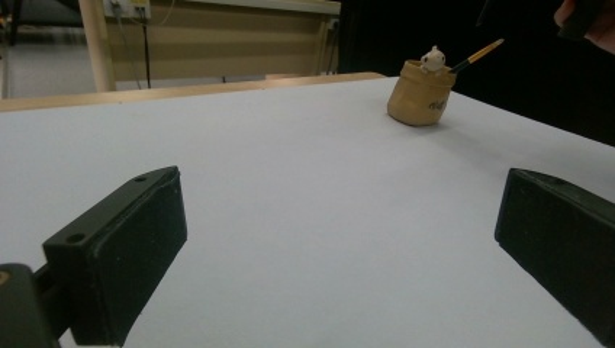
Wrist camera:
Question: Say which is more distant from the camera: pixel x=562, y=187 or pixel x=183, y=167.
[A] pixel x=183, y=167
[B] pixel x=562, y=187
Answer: A

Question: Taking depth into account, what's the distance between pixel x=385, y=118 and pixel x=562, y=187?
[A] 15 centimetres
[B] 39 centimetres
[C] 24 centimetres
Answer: B

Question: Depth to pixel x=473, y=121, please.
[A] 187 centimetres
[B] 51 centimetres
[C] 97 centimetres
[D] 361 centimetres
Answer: B

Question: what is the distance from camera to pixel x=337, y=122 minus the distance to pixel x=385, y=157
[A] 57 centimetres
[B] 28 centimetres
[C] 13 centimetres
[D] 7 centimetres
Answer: D

